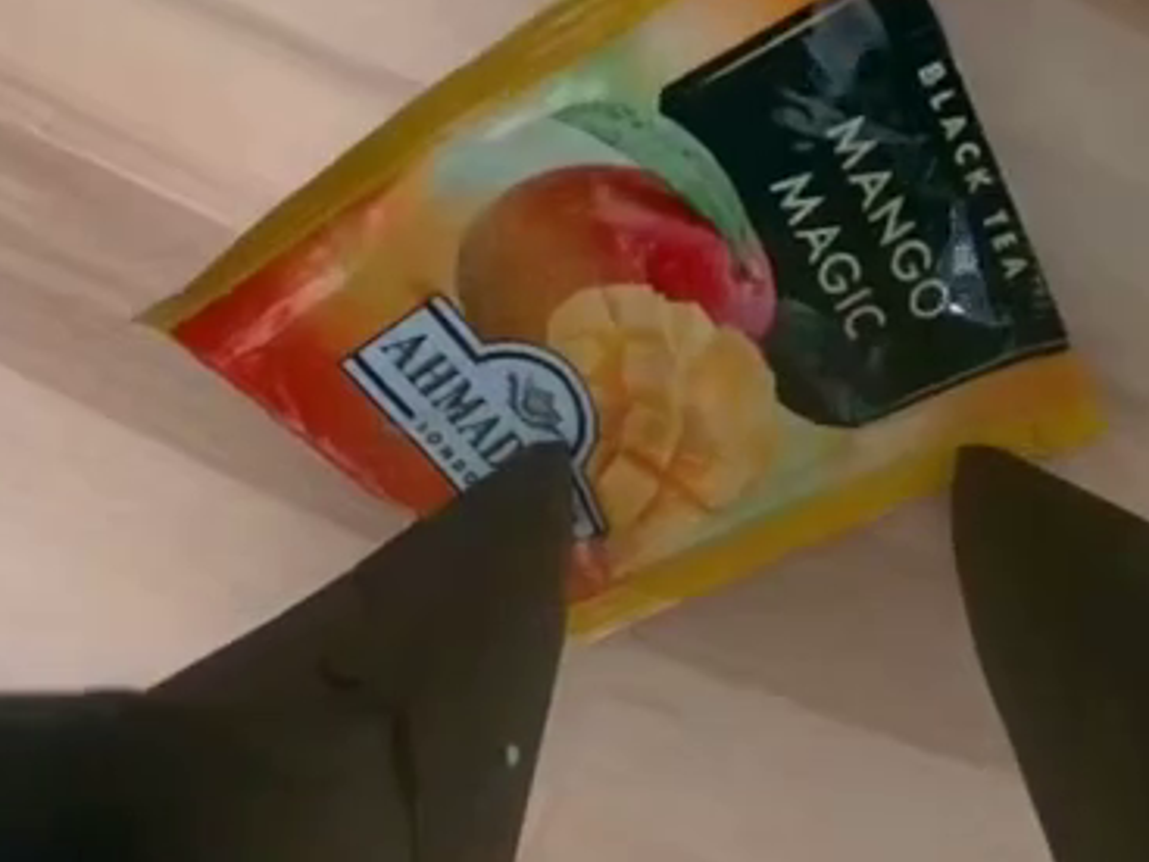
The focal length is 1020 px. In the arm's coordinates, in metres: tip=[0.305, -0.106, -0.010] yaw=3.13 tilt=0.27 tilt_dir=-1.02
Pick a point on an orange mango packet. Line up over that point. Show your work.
Orange mango packet: at (660, 257)
Spot straight below the gripper: (771, 486)
Offset right in the image: about -0.009 m
Offset up in the image: about 0.026 m
Image right, in the arm's axes = (cos(yaw), sin(yaw)) = (cos(3.13), sin(3.13)) = (-1.000, 0.012)
Image up, in the arm's axes = (-sin(yaw), cos(yaw)) = (-0.012, -1.000)
Move = offset right * image right + offset up * image up = -0.009 * (-1.000, 0.012) + 0.026 * (-0.012, -1.000) = (0.009, -0.026) m
New position = tip + move = (0.305, -0.106) + (0.009, -0.026) = (0.314, -0.132) m
Distance to move = sqrt(0.009^2 + (-0.026)^2) = 0.028 m
Already lined up (within 0.02 m)? 0.028 >= 0.02, so no
